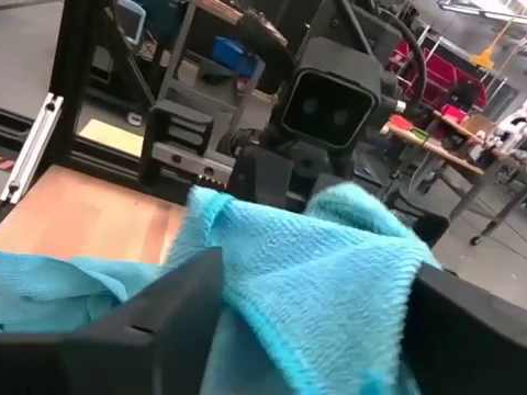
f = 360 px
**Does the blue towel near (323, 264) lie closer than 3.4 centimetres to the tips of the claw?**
yes

